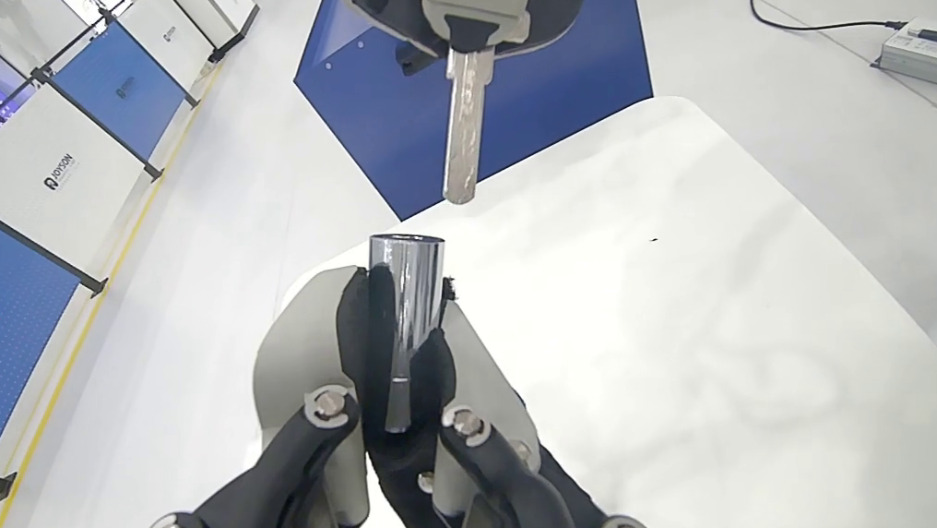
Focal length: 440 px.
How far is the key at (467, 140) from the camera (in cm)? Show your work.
Actual span ≈ 3.2 cm
Edges: (465, 202), (471, 53)
Span in the image = √((471 - 465)² + (202 - 53)²) = 149 px
Depth = focal length × actual span / span in the image = 440 × 3.2 / 149 = 9.4 cm
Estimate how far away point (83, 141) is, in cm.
346.1
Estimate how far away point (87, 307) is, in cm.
312.6
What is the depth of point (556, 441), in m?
0.359
